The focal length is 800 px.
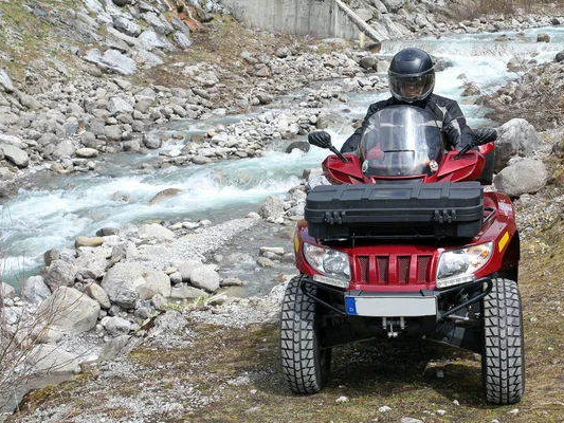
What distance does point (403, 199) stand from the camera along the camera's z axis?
477cm

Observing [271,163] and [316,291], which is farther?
[271,163]

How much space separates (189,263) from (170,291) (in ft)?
2.43

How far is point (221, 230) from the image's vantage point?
14.1m

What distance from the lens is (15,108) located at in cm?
2107

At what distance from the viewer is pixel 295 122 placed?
2195cm

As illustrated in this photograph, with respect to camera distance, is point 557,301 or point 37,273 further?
point 37,273

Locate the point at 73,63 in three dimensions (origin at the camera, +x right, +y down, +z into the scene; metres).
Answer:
(-6.38, -4.52, 24.67)

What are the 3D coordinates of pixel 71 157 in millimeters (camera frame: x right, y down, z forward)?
(-5046, -1306, 19320)

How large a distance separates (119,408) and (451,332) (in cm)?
238

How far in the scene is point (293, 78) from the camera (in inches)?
1100

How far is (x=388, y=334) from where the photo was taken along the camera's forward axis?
4.88m

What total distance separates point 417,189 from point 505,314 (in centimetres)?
92

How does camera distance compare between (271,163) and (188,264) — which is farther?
(271,163)

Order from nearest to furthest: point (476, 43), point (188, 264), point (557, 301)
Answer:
point (557, 301) → point (188, 264) → point (476, 43)

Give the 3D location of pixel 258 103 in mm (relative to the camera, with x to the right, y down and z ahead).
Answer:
(-723, -3373, 24968)

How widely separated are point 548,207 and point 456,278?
223 inches

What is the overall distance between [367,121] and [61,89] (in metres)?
18.6

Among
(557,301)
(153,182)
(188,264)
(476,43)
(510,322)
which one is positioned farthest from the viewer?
(476,43)

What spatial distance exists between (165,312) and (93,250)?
5362mm

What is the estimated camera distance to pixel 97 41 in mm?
26353

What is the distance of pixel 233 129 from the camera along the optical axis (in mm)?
21399

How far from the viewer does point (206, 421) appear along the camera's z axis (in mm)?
5259
